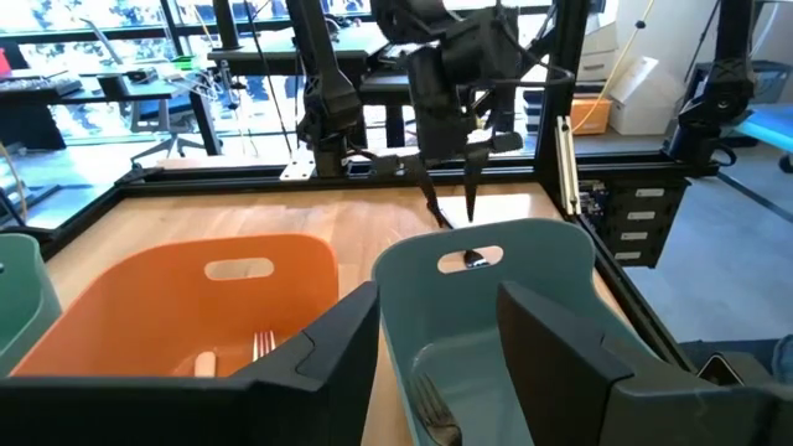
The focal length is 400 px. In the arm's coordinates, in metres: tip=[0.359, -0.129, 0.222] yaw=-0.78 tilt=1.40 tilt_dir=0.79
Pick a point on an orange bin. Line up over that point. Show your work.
Orange bin: at (148, 291)
Spot straight below the gripper: below the image
Gap right in the image ≈ -0.228 m
Gap up in the image ≈ 0.182 m
Image right, in the arm's axes = (cos(yaw), sin(yaw)) = (cos(-0.78), sin(-0.78)) = (0.711, -0.703)
Image up, in the arm's axes = (-sin(yaw), cos(yaw)) = (0.703, 0.711)
Move = gap right × image right + gap up × image up = -0.228 × (0.711, -0.703) + 0.182 × (0.703, 0.711) = (-0.034, 0.290) m
Goal = tip + move = (0.359, -0.129) + (-0.034, 0.290) = (0.325, 0.161) m
Distance to move = √((-0.034)² + 0.290²) = 0.292 m
Already lined up (within 0.02 m)? 0.292 ≥ 0.02, so no
